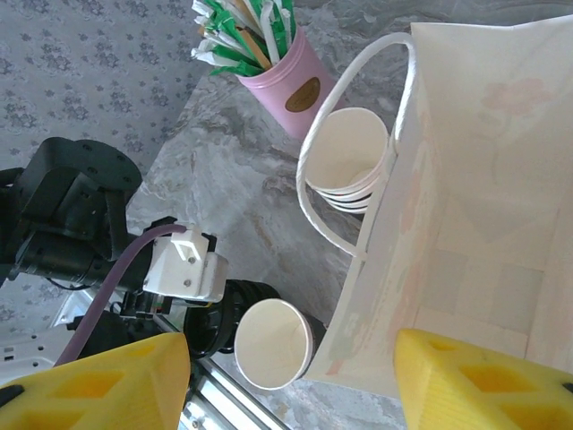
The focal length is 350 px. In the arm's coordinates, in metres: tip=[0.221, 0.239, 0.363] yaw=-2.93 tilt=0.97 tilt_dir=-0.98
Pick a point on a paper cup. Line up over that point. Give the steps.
Paper cup: pixel (279, 338)
Where the gripper would land: (447, 366)
Gap right in the image: about -0.189 m
Gap up in the image: about 0.038 m
Image right, in the arm's axes = (cos(yaw), sin(yaw)) = (cos(-2.93), sin(-2.93)) = (-0.978, -0.210)
Image up, in the arm's axes = (-sin(yaw), cos(yaw)) = (0.210, -0.978)
Move = gap right * image right + gap up * image up = -0.189 * (-0.978, -0.210) + 0.038 * (0.210, -0.978) = (0.193, 0.003) m
New position = tip + move = (0.221, 0.239) + (0.193, 0.003) = (0.414, 0.242) m
Distance to move = sqrt(0.193^2 + 0.003^2) = 0.193 m
Lined up before moving (within 0.02 m)? 0.193 >= 0.02, so no
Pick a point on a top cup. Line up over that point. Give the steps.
Top cup: pixel (351, 142)
Where the gripper would land: (447, 366)
Gap right in the image: about -0.041 m
Gap up in the image: about 0.224 m
Image right, in the arm's axes = (cos(yaw), sin(yaw)) = (cos(-2.93), sin(-2.93)) = (-0.978, -0.210)
Image up, in the arm's axes = (-sin(yaw), cos(yaw)) = (0.210, -0.978)
Move = gap right * image right + gap up * image up = -0.041 * (-0.978, -0.210) + 0.224 * (0.210, -0.978) = (0.087, -0.210) m
New position = tip + move = (0.221, 0.239) + (0.087, -0.210) = (0.308, 0.029) m
Distance to move = sqrt(0.087^2 + (-0.210)^2) = 0.227 m
Lined up before moving (within 0.02 m)? 0.227 >= 0.02, so no
